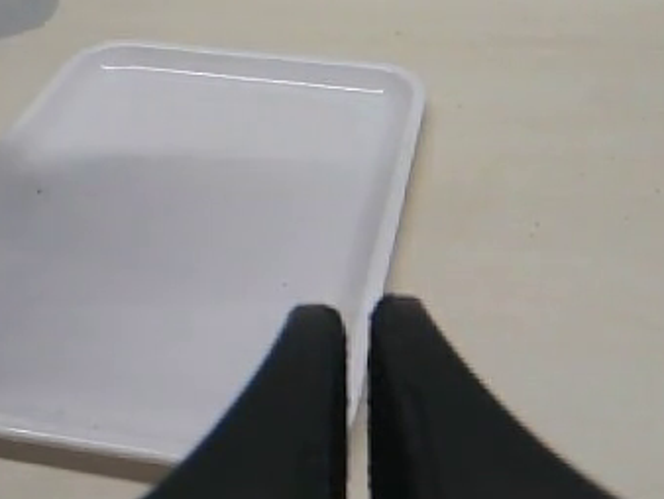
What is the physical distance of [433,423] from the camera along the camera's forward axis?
0.087 metres

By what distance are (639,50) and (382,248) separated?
238 mm

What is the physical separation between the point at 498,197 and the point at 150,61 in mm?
211

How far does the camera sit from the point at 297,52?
545 millimetres

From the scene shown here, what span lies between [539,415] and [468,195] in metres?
0.125

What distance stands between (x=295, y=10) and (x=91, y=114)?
0.158 m

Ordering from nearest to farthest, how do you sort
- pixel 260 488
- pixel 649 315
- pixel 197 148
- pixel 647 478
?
pixel 260 488, pixel 647 478, pixel 649 315, pixel 197 148

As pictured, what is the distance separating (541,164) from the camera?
46.5cm

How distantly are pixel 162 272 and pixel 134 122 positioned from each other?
0.115 m

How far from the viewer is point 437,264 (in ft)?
1.348

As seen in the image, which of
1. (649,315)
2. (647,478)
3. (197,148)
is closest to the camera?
(647,478)

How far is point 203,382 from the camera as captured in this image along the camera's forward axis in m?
0.362

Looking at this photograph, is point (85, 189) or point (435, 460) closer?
point (435, 460)

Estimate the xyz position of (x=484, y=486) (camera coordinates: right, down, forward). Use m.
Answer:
(0.011, 0.018, 0.076)

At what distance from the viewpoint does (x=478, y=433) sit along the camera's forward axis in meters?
0.085

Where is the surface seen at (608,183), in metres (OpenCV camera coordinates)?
(0.129, -0.031, 0.454)

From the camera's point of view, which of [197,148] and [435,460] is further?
[197,148]

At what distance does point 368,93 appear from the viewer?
0.510 m

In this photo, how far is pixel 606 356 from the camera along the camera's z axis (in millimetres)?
374

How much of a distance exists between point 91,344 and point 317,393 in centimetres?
29.6

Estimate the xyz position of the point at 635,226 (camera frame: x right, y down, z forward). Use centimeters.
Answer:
(13.4, -1.0, 43.1)

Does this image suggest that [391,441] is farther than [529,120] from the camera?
No

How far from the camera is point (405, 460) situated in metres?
0.084
